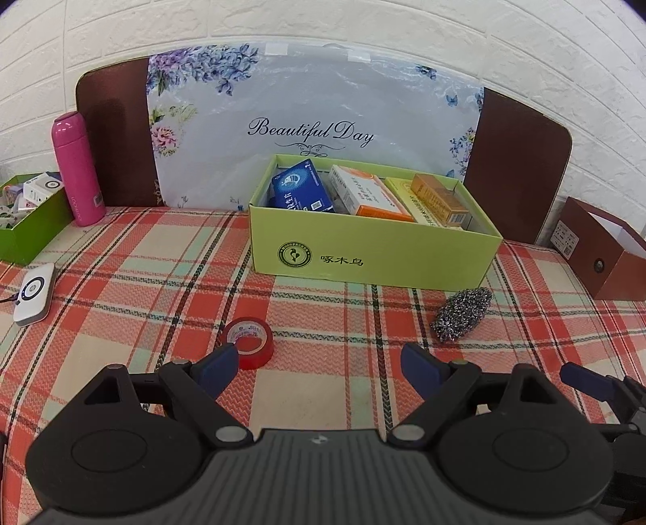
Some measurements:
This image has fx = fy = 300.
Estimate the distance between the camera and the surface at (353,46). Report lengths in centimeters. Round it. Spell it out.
Thirty-two centimetres.
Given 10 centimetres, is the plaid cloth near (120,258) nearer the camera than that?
No.
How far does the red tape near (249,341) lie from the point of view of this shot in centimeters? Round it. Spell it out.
Twenty-six centimetres.
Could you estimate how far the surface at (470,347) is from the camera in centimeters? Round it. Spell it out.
Twenty-nine centimetres.
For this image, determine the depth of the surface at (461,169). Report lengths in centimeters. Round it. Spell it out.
Forty centimetres.
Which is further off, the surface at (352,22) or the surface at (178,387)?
The surface at (352,22).
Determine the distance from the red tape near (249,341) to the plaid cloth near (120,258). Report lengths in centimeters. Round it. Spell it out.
Twenty-three centimetres.
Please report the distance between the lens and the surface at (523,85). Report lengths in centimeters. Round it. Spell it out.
Thirty-two centimetres.
